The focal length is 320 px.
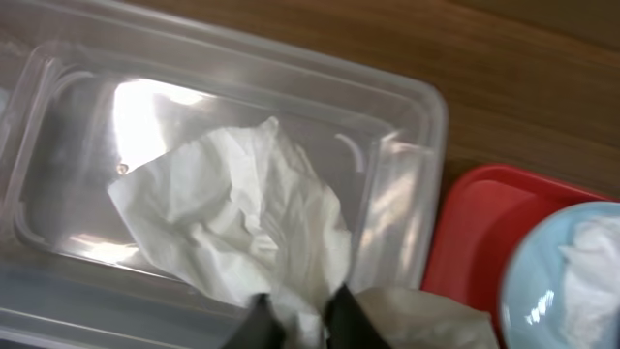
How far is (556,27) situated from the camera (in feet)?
0.993

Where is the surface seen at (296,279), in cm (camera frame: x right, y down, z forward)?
(-0.3, 2.7, 8.1)

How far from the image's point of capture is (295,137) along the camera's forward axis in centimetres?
27.7

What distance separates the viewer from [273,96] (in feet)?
0.906

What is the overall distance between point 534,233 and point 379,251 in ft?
0.458

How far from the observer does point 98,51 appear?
0.874ft

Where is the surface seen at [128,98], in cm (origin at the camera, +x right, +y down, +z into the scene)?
(-15.9, -6.7, 27.3)

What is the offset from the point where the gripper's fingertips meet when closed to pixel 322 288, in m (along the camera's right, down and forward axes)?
(0.004, -0.005, -0.014)

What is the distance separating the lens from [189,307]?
26.3cm

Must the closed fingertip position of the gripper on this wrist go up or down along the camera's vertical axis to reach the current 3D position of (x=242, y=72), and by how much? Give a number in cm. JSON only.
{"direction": "up", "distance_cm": 10.6}

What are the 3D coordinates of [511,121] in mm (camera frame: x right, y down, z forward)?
(189, -51, 293)

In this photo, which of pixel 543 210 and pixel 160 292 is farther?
pixel 543 210

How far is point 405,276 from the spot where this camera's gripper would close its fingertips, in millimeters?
97

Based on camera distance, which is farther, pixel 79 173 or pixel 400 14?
pixel 400 14

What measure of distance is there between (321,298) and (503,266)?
270 mm

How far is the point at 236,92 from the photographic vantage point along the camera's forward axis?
0.277 meters

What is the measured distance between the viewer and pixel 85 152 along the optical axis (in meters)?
0.268

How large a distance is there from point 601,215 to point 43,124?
501mm

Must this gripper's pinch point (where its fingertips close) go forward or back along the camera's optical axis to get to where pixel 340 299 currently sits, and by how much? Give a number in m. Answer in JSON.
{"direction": "back", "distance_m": 0.022}

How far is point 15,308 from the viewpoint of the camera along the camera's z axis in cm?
25.6

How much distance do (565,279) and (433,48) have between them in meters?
0.243

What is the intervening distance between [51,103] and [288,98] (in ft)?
0.669

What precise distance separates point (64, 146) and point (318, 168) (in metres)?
0.219

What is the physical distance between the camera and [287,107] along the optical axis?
278 mm
